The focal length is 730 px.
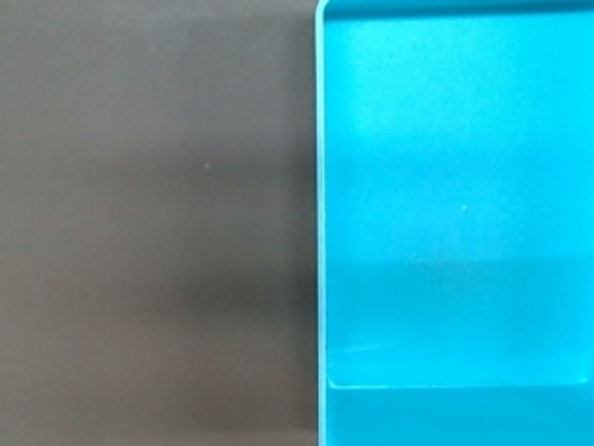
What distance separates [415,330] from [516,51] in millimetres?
224

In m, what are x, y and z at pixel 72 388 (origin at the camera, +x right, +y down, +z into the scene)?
(-0.189, 0.140, 0.591)

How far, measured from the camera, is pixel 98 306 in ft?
1.883

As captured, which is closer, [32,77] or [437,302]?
[32,77]

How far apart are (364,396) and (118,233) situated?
9.36 inches

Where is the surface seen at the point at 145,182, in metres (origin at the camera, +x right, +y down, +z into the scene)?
(-0.117, -0.031, 0.551)

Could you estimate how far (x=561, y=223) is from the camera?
0.575m

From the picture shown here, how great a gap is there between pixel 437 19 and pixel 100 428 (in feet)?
1.385

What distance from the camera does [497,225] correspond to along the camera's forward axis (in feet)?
1.879

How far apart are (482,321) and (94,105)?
1.136ft

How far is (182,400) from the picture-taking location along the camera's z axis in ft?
1.964

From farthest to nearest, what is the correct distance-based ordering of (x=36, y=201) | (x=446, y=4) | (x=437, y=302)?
(x=437, y=302) → (x=36, y=201) → (x=446, y=4)

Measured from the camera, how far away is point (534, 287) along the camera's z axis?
58.7 centimetres

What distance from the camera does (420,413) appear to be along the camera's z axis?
570 millimetres

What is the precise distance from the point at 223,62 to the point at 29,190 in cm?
18.0

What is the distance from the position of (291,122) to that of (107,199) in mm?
153

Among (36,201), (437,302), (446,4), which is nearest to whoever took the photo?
(446,4)

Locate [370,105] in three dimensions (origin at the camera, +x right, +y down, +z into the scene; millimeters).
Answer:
(52, -86, 544)

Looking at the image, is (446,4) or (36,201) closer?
(446,4)

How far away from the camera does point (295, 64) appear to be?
21.09 inches

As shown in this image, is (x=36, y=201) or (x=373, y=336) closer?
(x=36, y=201)

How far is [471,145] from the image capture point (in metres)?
0.556

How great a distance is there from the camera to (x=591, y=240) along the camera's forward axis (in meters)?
0.579
